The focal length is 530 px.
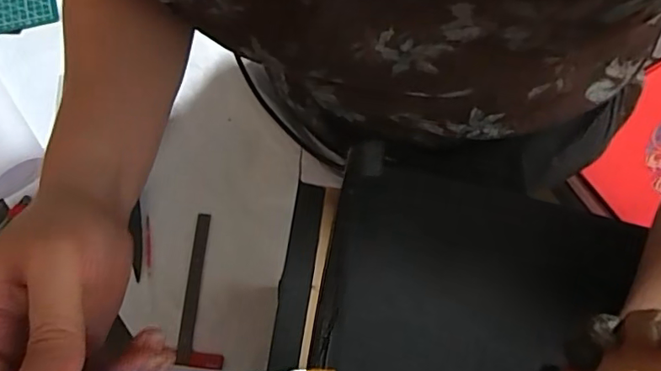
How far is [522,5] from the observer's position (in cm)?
24.1

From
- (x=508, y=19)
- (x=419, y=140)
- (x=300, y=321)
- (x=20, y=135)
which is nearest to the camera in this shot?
(x=300, y=321)

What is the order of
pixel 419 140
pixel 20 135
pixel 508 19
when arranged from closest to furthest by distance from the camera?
pixel 508 19
pixel 419 140
pixel 20 135

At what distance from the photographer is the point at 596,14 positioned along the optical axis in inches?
9.47

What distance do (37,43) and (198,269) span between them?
36.8cm

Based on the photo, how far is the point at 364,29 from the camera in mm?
272

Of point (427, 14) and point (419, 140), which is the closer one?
point (427, 14)

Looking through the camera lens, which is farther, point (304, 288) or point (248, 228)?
point (248, 228)

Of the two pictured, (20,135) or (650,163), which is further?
(650,163)

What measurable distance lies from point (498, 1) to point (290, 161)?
42.4 centimetres

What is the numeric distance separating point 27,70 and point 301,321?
0.58 meters

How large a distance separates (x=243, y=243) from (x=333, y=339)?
40.7cm

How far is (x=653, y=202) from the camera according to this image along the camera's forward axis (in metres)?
1.02

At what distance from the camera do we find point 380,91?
0.32 m

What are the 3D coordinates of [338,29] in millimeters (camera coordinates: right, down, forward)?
(2, -77, 274)

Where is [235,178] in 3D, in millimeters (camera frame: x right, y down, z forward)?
(-115, -8, 628)

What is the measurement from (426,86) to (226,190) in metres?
0.36

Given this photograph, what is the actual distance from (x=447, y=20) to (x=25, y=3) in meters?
0.64

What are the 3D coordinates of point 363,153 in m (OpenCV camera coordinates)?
(0.013, -0.014, 0.236)

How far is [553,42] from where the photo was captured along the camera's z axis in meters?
0.26

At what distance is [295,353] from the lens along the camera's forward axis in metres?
0.21

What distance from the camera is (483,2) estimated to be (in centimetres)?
24.5

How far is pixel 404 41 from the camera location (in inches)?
10.89
